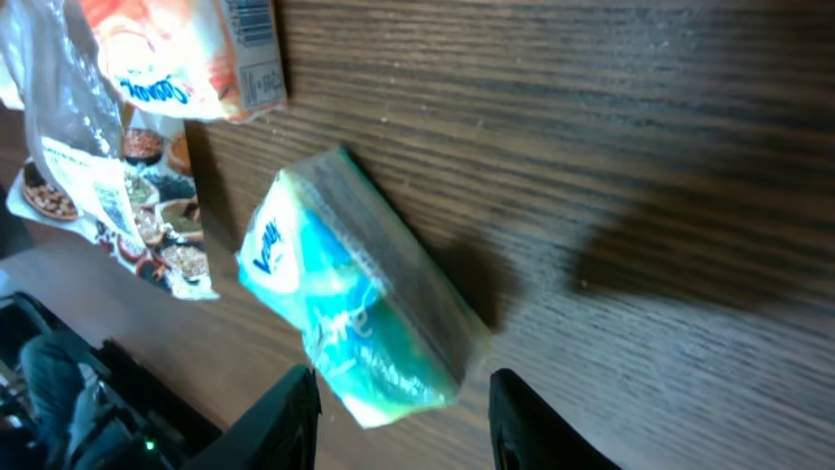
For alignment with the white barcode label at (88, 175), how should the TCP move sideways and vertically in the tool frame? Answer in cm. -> left 12.5, up 2.4
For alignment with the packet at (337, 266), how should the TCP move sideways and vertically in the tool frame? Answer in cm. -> left 1.9, up 1.9
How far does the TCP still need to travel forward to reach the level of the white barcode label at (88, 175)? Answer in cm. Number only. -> 8.3
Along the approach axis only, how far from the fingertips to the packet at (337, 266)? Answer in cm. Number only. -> 2.2
